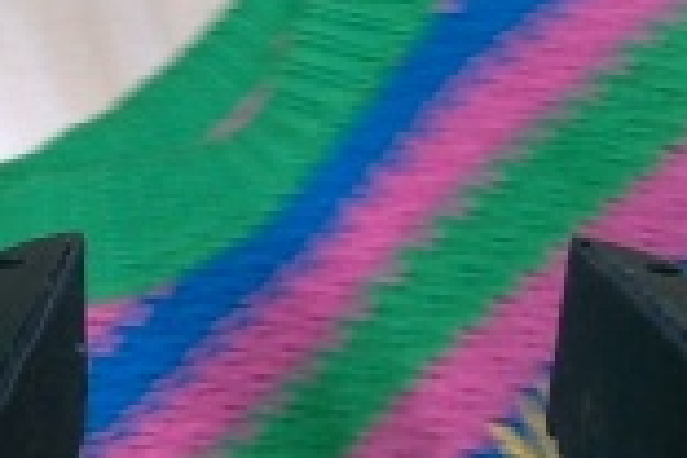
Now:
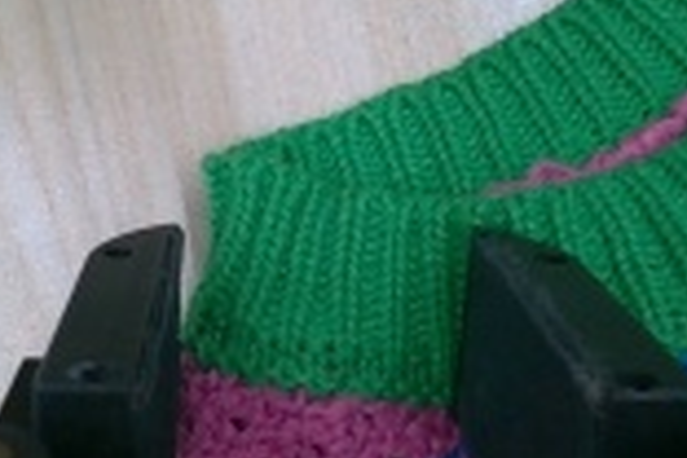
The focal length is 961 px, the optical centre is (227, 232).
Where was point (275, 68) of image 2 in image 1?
[0, 122]
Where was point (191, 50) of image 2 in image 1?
out of view
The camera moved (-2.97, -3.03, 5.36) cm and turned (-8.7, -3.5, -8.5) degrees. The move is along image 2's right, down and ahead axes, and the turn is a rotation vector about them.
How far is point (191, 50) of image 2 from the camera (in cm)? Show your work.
Same point in image 1: out of view, so can't triangulate
Depth ≈ 12.7 cm
